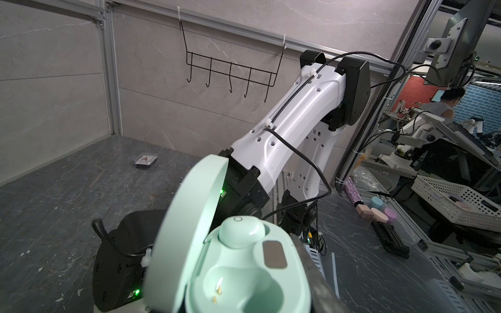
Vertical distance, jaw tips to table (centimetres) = 32.0
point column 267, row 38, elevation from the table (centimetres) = 46.5
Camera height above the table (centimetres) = 40.5
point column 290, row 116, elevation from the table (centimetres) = 35.2
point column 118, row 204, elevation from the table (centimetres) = 0.0
